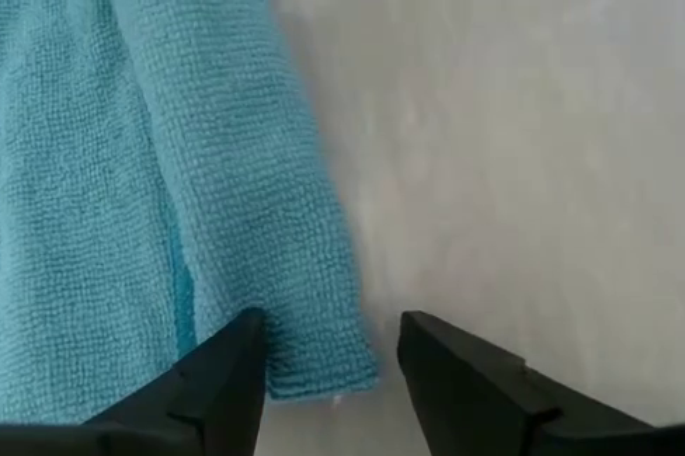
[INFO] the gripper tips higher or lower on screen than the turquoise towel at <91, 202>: Lower.
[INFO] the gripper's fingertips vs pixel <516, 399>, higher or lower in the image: Higher.
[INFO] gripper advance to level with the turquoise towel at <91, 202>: 3.1 centimetres.
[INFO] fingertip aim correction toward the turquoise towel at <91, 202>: Left 6.9 centimetres / up 2.5 centimetres.
